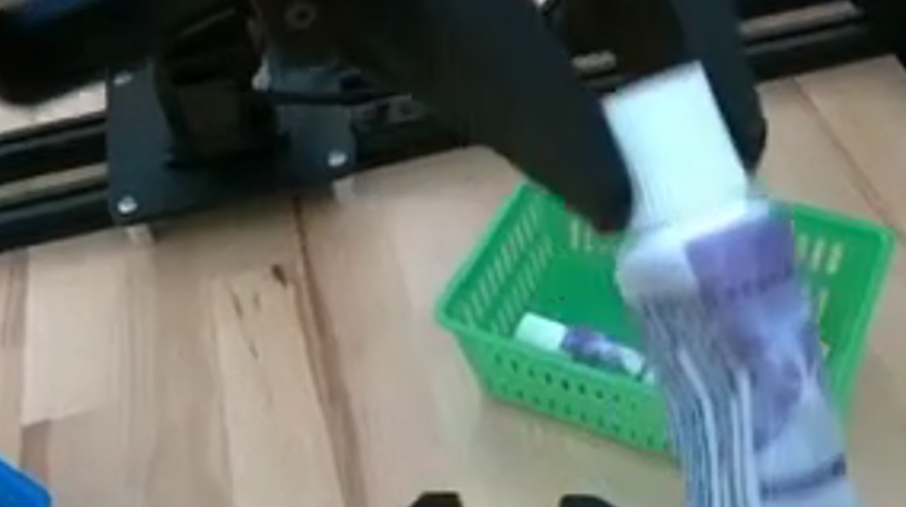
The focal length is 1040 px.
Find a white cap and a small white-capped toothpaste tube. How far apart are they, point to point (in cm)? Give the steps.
White cap: at (684, 167), depth ≈ 13.2 cm
Small white-capped toothpaste tube: at (706, 263), depth ≈ 13.0 cm
Difference in the image plane ≈ 1.3 cm
Depth difference = 13.2 - 13.0 = 0.2 cm
Straight-line distance = √(difference in the image plane² + depth difference²) = √(1.3² + 0.2²) = 1.3 cm
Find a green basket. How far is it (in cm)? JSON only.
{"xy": [543, 263], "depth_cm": 47.3}
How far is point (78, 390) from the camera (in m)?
0.473
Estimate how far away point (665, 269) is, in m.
0.133
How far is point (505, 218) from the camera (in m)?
0.434
